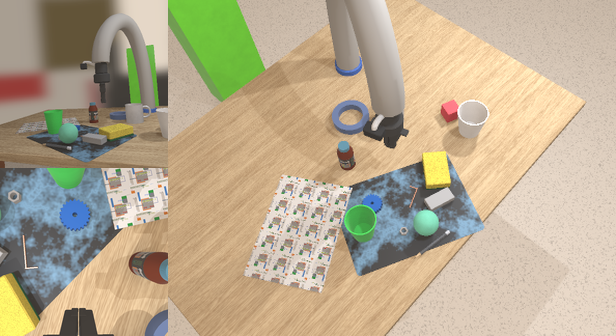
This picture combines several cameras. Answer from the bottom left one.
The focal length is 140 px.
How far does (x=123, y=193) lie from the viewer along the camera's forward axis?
259 millimetres

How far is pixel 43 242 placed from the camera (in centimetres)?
25.5

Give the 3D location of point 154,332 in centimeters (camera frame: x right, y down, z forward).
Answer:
(12.3, 14.1, 24.0)

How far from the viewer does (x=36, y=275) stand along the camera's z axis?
0.254 metres

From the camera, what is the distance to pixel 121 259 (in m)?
0.261

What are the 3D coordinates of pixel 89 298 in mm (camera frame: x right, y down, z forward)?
(11, 90, 260)

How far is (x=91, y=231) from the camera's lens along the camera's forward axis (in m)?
0.257

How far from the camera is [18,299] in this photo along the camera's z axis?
8.78 inches

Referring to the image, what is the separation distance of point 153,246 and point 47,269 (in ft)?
0.679

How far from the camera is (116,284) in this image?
0.261 m

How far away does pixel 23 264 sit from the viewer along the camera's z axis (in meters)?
0.254

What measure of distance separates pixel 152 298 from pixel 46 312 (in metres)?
0.203

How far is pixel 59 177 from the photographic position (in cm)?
20.4

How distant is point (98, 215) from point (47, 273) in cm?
14.6

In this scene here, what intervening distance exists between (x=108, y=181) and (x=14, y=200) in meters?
0.176

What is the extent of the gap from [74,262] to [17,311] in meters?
0.125

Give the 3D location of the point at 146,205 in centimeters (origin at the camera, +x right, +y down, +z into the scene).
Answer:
(11.9, -8.7, 26.0)
